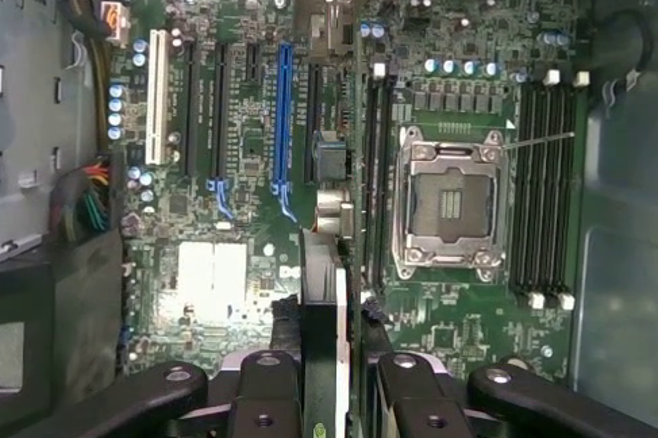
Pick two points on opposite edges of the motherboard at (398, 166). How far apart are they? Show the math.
Physical size ~ 30.3 cm
Opposite edges: (128, 162), (580, 170)
Size in pixels = sqrt((580 - 128)**2 + (170 - 162)**2) = 452 px
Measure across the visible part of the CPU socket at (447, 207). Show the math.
Physical size ~ 8.4 cm
Opposite edges: (447, 266), (449, 142)
Size in pixels = sqrt((449 - 447)**2 + (266 - 142)**2) = 124 px
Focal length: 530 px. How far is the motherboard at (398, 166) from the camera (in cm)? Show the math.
Depth = focal length * physical size / size in pixels = 530 * 30.3 / 452 = 35.5 cm
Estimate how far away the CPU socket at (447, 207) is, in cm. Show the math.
Depth = focal length * physical size / size in pixels = 530 * 8.4 / 124 = 35.9 cm
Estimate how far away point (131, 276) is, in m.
0.35
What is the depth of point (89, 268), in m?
0.28
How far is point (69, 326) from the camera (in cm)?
25.6
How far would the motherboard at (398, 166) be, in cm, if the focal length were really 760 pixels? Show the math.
Depth = focal length * physical size / size in pixels = 760 * 30.3 / 452 = 50.9 cm
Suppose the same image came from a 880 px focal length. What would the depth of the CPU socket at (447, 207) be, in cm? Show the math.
Depth = focal length * physical size / size in pixels = 880 * 8.4 / 124 = 59.6 cm
